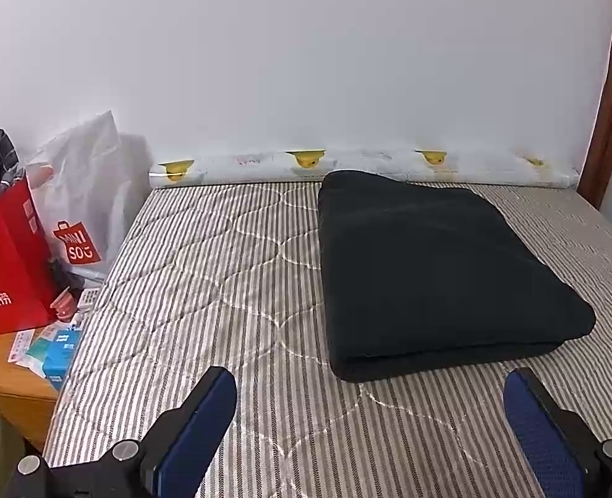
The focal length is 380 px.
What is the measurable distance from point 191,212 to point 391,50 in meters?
0.445

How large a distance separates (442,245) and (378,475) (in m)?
0.253

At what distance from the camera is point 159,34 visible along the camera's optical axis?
0.571 metres

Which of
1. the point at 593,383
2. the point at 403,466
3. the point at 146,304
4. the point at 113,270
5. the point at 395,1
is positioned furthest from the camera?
the point at 395,1

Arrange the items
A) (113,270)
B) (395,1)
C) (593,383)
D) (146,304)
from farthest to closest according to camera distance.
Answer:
(395,1)
(113,270)
(146,304)
(593,383)

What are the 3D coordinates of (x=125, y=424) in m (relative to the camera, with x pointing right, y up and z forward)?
(-0.175, -0.157, 0.297)

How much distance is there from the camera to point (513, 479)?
23.5cm

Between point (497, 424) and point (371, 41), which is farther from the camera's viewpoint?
point (371, 41)

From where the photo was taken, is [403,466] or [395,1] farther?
[395,1]

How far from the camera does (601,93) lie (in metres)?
0.609

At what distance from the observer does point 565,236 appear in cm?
52.8

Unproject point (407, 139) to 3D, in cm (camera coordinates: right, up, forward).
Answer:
(19.2, 21.5, 69.4)

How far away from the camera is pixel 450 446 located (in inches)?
10.64

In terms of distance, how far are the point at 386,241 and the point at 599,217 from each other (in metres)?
0.523

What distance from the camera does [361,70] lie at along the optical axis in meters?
0.622

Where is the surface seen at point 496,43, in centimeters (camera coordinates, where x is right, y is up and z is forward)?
(34.6, 40.3, 58.0)

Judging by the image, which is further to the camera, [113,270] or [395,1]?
[395,1]

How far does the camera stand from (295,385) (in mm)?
336

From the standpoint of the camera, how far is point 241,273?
478 mm

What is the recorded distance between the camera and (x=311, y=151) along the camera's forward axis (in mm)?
684

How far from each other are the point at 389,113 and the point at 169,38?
17.12 inches

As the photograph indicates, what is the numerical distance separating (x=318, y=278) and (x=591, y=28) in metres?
0.773

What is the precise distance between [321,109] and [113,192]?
1.359ft
